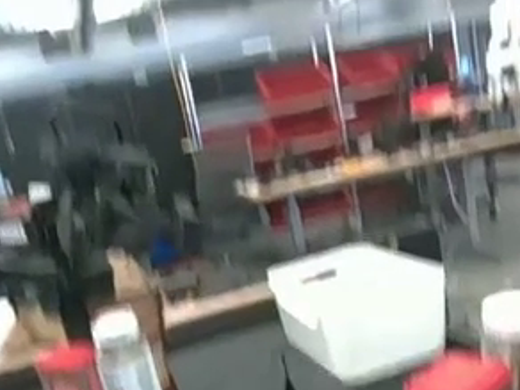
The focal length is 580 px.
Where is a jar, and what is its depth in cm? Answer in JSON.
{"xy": [127, 365], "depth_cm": 55.1}
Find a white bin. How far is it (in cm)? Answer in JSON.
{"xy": [360, 294], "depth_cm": 58.6}
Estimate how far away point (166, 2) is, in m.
3.737
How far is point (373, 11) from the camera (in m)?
3.836
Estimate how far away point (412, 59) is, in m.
3.891
